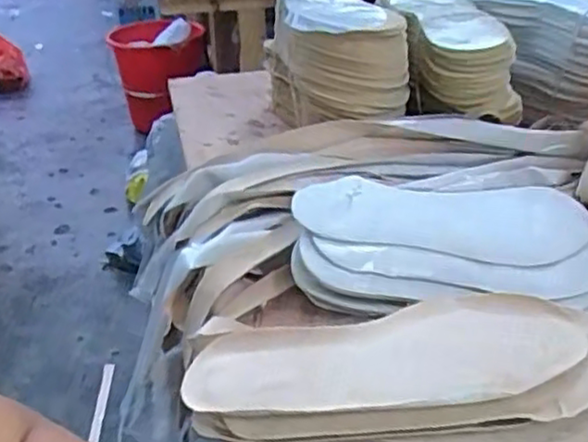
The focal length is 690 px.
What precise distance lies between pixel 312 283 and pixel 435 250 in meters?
0.096

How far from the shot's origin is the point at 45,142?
262.2 cm

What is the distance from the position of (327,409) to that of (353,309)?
13.1 cm

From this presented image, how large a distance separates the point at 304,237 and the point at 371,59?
21.5 centimetres

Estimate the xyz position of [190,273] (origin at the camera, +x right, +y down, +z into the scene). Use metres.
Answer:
(-0.082, 0.042, 0.551)

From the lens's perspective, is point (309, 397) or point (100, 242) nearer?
point (309, 397)

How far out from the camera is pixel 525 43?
76.2 centimetres

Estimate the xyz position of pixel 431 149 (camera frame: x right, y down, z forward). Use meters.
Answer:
(0.126, -0.066, 0.625)

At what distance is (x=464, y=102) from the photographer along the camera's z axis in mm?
676

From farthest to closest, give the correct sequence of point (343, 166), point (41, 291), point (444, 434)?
point (41, 291)
point (343, 166)
point (444, 434)

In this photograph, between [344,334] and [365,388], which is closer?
[365,388]

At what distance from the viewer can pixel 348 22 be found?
633 millimetres

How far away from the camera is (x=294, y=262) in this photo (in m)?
0.516

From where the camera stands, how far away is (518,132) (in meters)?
0.621

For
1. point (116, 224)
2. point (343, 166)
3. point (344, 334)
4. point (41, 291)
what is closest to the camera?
point (344, 334)

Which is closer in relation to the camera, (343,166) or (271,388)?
(271,388)

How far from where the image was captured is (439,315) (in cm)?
44.3

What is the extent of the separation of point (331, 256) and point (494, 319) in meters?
0.124

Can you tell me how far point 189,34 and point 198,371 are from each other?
89.84 inches

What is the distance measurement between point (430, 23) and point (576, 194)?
0.247 metres

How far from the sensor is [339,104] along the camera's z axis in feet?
2.202

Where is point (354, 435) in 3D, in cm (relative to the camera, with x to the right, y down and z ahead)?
(3.3, 11.6, 37.1)

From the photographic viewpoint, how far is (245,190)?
1.970ft
